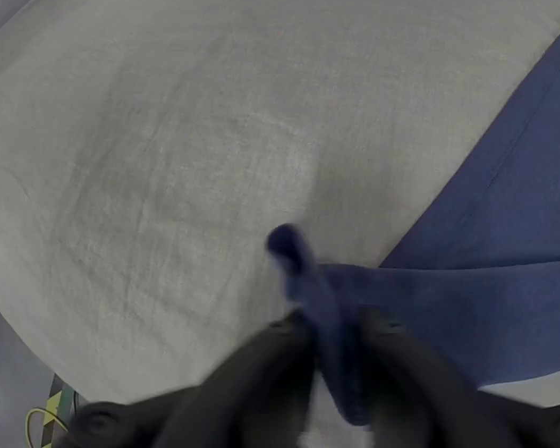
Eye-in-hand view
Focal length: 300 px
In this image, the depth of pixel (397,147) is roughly 15 cm.
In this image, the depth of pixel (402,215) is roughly 14 cm.
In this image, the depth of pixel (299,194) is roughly 15 cm.
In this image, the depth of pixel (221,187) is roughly 16 cm.
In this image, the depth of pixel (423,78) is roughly 17 cm.
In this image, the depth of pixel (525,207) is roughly 12 cm.
